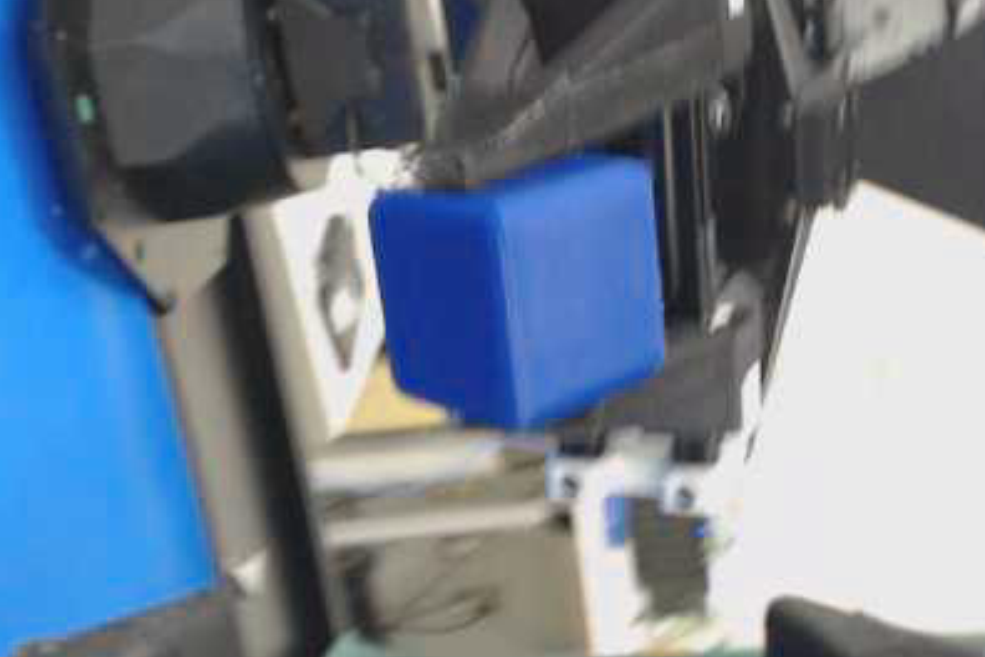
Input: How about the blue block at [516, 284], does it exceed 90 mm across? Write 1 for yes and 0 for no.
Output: 0
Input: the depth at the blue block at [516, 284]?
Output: approx. 273 mm
